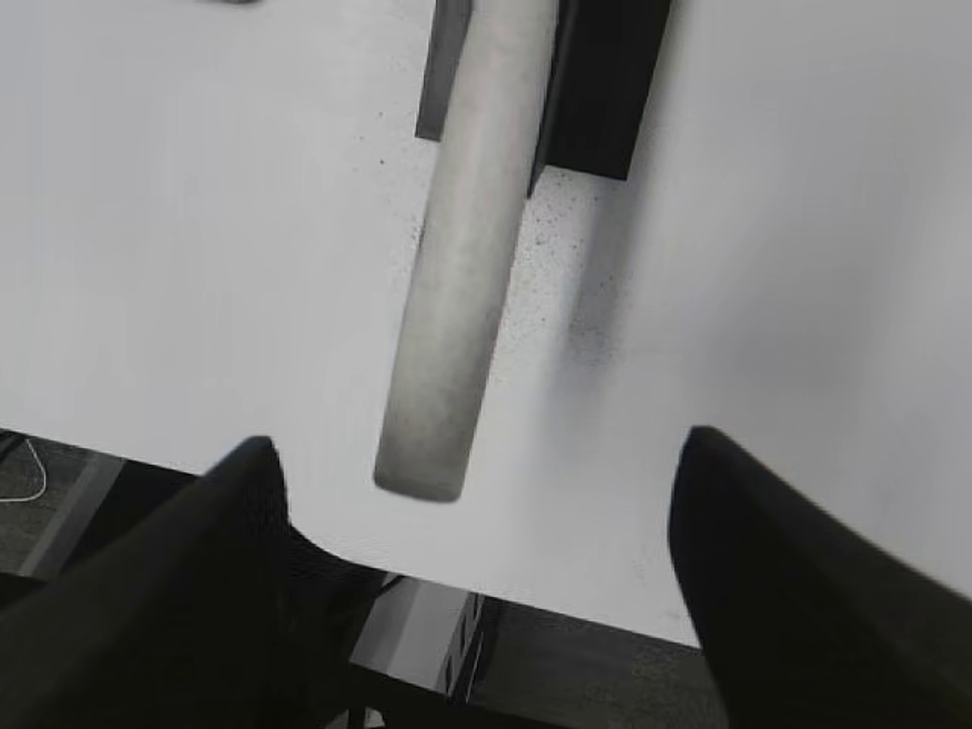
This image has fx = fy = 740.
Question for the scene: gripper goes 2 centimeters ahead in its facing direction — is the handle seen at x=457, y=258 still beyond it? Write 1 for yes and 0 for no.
1
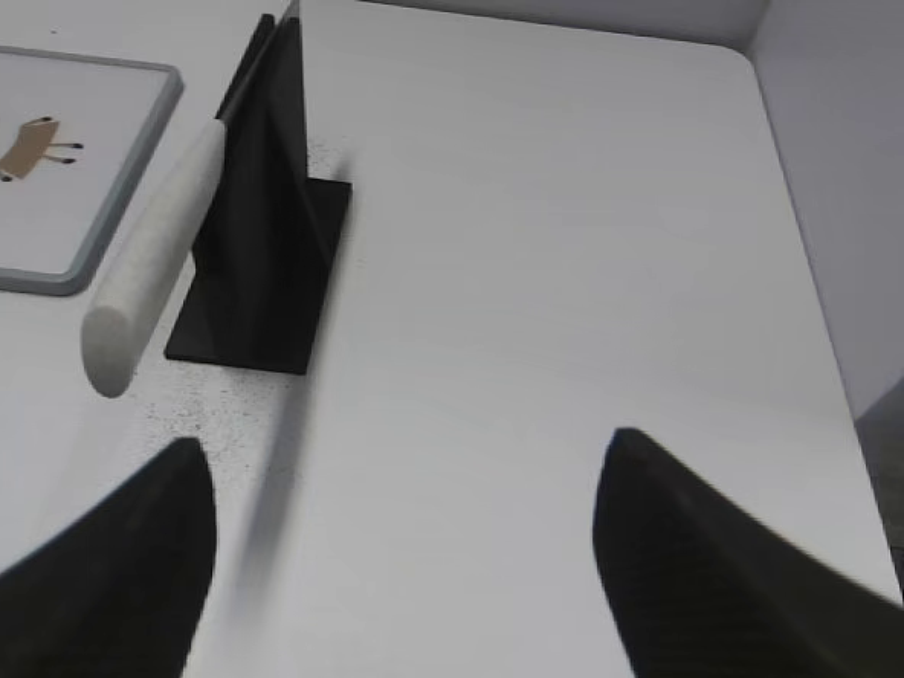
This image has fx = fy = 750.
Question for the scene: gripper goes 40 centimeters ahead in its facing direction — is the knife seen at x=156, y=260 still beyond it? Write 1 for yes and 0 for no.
0
